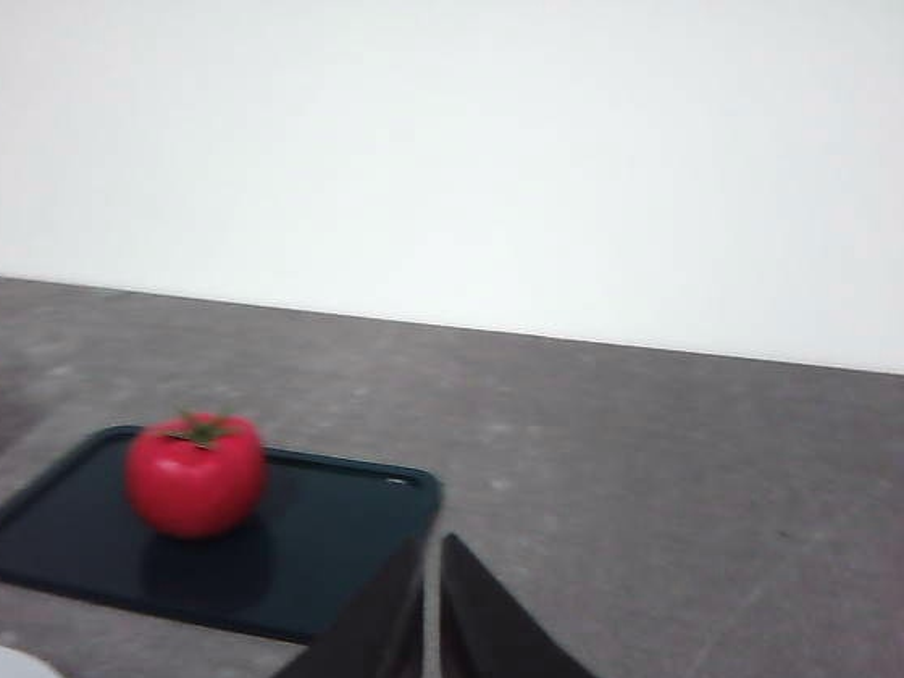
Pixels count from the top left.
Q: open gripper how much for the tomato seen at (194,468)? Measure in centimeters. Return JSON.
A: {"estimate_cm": 7.8}
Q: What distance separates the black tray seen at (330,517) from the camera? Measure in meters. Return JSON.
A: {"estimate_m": 0.470}
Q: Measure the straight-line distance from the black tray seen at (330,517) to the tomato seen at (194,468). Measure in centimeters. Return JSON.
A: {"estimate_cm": 9.7}
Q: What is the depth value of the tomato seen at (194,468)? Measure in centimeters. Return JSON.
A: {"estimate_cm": 41.4}
